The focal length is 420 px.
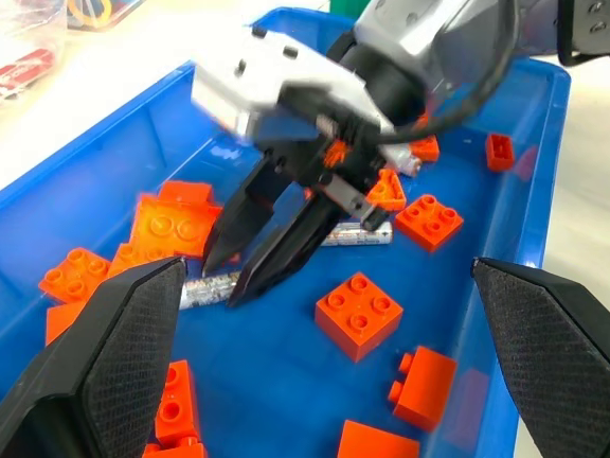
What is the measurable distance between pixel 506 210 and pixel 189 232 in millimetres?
179

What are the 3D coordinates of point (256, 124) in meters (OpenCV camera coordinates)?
(-0.016, -0.034, 0.135)

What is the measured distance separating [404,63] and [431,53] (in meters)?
0.01

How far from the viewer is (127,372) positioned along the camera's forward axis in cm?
6.7

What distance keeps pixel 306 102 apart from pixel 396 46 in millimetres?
63

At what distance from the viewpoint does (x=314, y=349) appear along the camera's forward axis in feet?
0.64

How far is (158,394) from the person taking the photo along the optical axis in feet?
0.26

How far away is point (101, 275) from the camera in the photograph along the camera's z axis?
0.666 feet

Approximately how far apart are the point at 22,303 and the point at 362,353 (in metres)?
0.17

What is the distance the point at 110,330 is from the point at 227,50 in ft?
0.33

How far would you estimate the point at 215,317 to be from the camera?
204 mm

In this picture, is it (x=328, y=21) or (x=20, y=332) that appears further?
(x=328, y=21)

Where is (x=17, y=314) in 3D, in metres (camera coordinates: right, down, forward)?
(-0.140, 0.042, 0.195)

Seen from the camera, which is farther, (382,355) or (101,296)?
(382,355)

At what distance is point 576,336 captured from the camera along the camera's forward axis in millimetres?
66

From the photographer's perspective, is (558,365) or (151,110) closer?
(558,365)

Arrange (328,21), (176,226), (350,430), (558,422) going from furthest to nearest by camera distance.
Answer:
(328,21) > (176,226) > (350,430) > (558,422)

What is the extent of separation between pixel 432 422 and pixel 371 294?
0.06m

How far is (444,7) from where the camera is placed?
16.4 cm

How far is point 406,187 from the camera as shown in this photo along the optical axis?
0.27 m

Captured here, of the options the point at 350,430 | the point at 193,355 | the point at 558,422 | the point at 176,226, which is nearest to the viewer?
the point at 558,422

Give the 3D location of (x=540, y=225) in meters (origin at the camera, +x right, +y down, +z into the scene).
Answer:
(0.103, -0.002, 0.184)

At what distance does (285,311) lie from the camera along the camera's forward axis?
20.8cm
